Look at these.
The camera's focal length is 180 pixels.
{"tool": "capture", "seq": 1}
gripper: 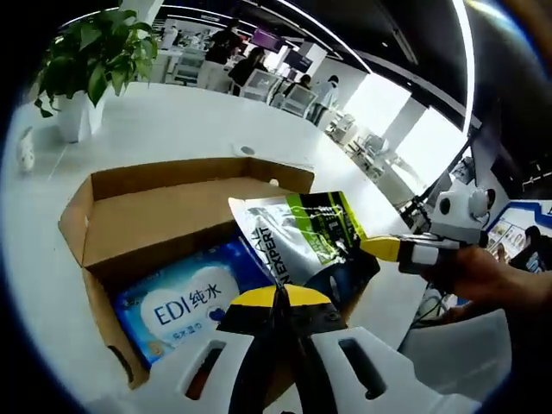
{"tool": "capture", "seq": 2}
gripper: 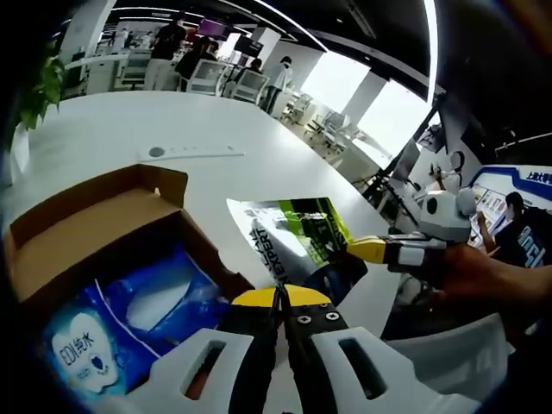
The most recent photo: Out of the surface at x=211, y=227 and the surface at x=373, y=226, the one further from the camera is the surface at x=373, y=226.
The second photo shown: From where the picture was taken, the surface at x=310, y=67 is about 441.5 centimetres away.
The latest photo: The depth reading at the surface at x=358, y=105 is 406.9 centimetres.
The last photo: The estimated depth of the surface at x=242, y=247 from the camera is 28.8 centimetres.
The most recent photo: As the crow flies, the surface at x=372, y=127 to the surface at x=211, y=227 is 491.9 centimetres.
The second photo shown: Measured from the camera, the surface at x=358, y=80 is 384.8 centimetres away.
